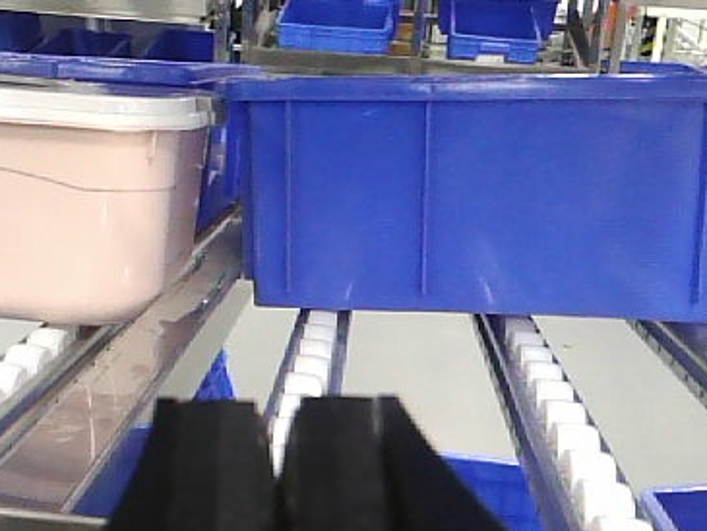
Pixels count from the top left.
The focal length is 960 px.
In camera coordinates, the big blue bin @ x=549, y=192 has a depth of 27 in.
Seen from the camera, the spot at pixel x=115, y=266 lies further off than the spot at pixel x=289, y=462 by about 19 in.
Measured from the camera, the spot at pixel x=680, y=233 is 27 in away.
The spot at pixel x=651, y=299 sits 28 in from the camera.
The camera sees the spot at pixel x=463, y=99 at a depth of 26 in.
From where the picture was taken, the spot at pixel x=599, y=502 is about 18 in away.
